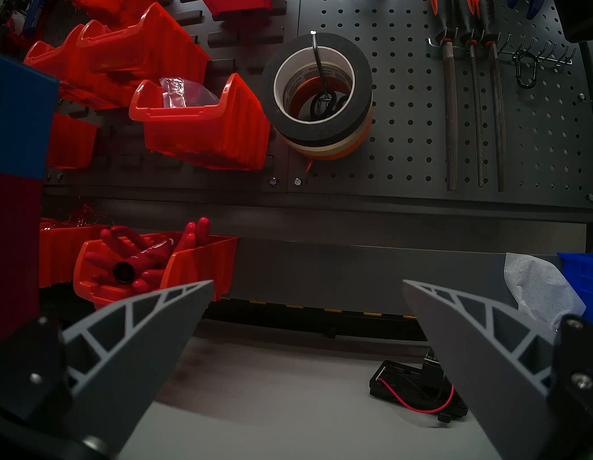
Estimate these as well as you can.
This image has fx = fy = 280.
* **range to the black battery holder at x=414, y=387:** 11 inches
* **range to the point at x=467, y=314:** 3 inches
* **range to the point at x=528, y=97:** 13 inches
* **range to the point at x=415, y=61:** 14 inches
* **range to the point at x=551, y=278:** 11 inches
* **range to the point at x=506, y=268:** 12 inches
